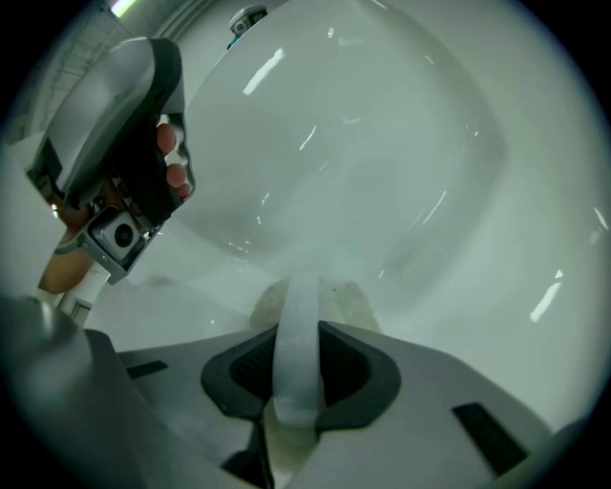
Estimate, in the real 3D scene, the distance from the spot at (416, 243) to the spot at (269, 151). approx. 295 millimeters
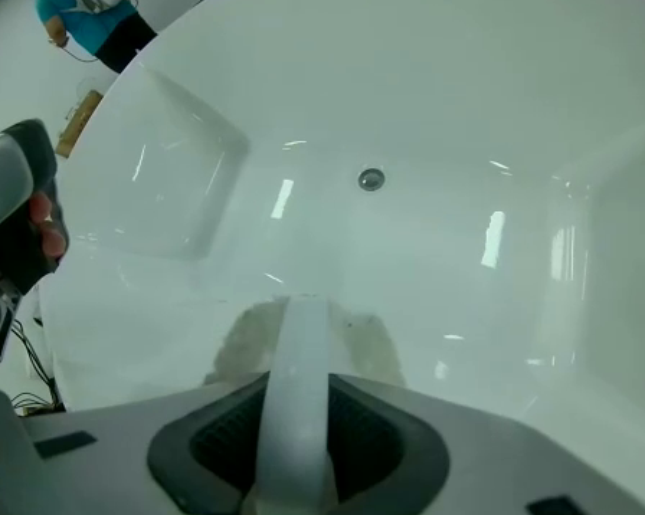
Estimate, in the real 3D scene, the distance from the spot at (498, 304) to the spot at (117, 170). approx. 1021 millimeters
